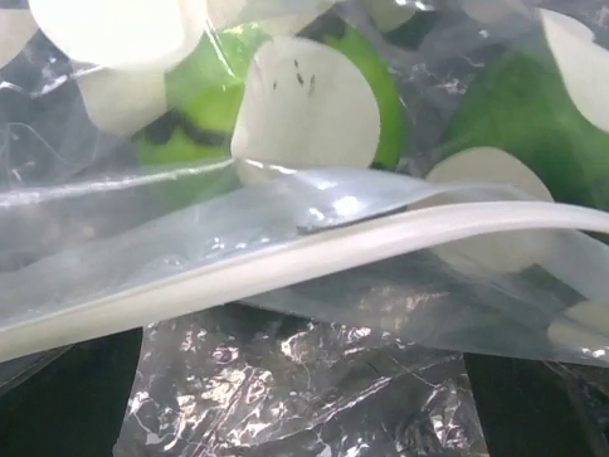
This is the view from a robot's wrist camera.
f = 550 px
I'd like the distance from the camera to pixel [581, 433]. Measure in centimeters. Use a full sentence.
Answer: The range from the camera to pixel [581, 433] is 8.5 centimeters.
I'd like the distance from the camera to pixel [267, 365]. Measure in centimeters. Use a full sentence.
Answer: The range from the camera to pixel [267, 365] is 17.8 centimeters.
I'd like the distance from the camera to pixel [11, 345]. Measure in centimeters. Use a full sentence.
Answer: The range from the camera to pixel [11, 345] is 9.8 centimeters.
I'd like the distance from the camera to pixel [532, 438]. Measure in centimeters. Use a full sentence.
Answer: The range from the camera to pixel [532, 438] is 10.3 centimeters.
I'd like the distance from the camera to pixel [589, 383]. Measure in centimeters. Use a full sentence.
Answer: The range from the camera to pixel [589, 383] is 8.8 centimeters.
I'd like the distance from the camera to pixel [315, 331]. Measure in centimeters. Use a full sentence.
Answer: The range from the camera to pixel [315, 331] is 18.3 centimeters.
